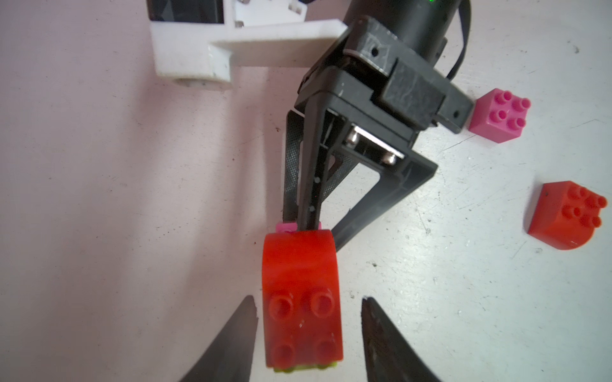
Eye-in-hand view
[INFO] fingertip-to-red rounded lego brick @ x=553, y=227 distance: 0.220 meters
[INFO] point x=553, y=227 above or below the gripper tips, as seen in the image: above
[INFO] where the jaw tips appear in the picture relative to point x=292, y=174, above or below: below
